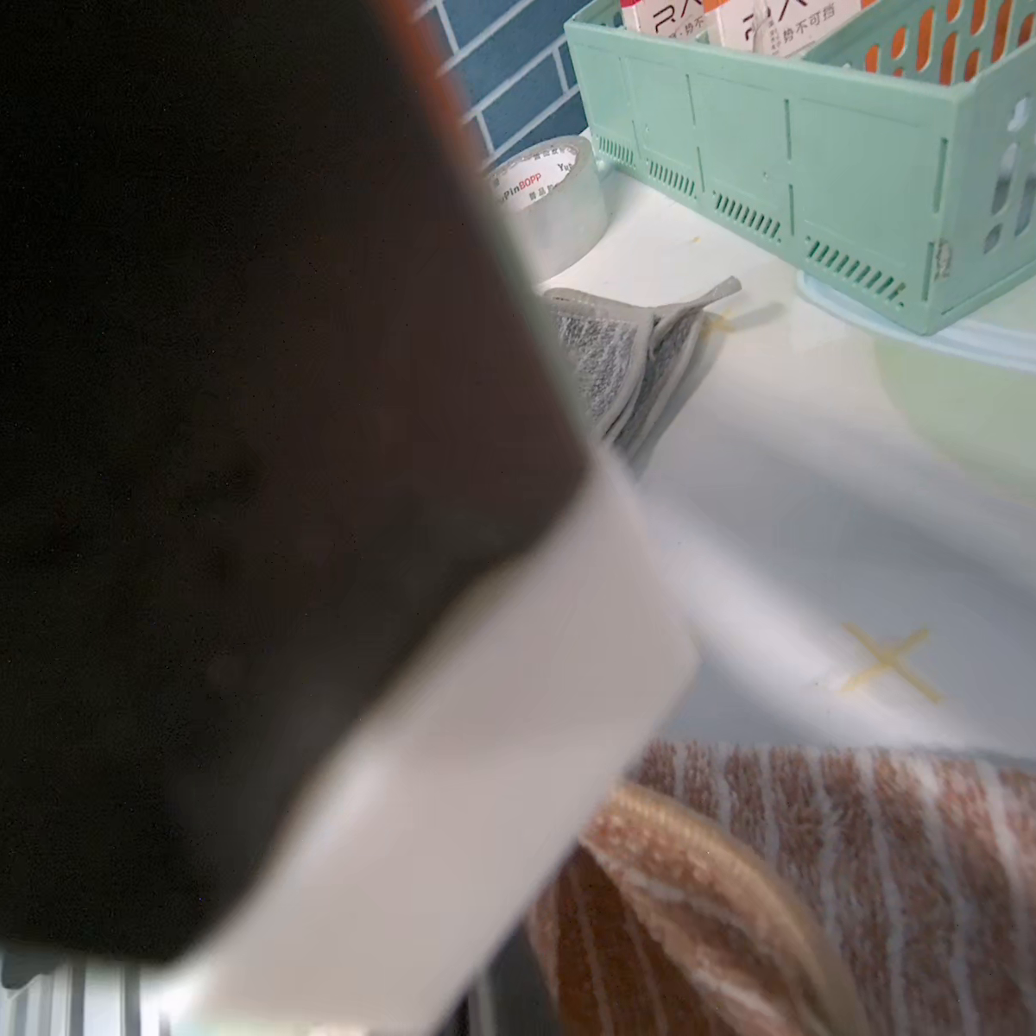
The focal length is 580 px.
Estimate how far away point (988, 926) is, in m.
0.136
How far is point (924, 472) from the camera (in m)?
0.209
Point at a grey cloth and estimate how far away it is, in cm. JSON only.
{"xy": [627, 347], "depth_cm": 28.9}
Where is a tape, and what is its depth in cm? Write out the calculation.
Location: (546, 185)
Edge pixels: (532, 146), (579, 257)
Apparent size = sqrt((579 - 532)**2 + (257 - 146)**2) = 121 px
Real size ~ 8.6 cm
Depth = focal length * real size / apparent size = 580 * 8.6 / 121 = 41.2 cm
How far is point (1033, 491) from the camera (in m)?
0.190
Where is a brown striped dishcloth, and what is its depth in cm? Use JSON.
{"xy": [944, 868], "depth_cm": 14.5}
